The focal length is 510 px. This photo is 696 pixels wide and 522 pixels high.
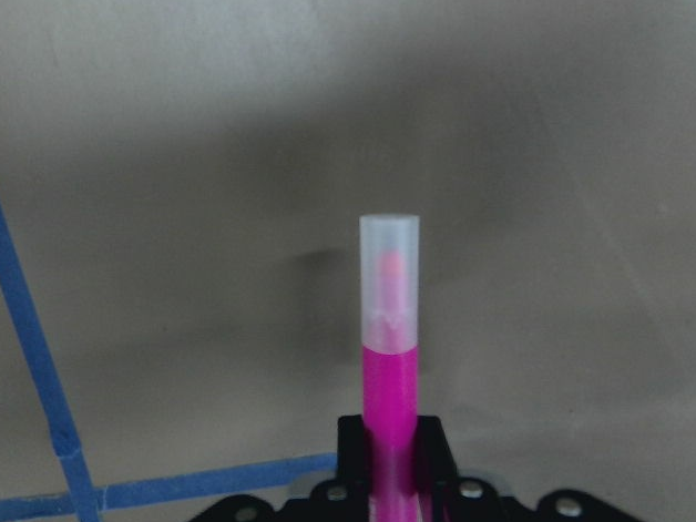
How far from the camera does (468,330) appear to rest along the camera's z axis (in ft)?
0.585

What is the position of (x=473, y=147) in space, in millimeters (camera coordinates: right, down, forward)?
(41, -37, 168)

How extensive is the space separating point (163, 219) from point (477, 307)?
0.372 ft

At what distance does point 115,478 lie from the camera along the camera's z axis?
0.201m

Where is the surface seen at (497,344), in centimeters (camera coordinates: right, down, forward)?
(5.2, 2.9, 17.8)

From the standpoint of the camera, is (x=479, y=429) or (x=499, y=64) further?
(x=479, y=429)

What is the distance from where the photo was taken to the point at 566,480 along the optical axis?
18.4 cm

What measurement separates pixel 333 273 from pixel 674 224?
11.3cm

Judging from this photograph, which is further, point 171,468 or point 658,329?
point 171,468

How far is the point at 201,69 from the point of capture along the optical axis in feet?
0.563

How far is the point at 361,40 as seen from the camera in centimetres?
16.6

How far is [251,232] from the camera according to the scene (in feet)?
0.587

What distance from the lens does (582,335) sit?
0.175 m

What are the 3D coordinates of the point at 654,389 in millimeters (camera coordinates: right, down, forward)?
(105, 44, 176)

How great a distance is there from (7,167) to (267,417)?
12.9 cm

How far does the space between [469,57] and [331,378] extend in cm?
11.8

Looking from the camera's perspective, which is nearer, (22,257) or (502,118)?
(502,118)

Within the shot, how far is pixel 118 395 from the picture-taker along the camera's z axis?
19.4 centimetres

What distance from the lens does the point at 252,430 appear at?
0.629 feet

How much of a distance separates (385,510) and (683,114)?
15.0cm

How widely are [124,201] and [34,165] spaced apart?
0.113 ft
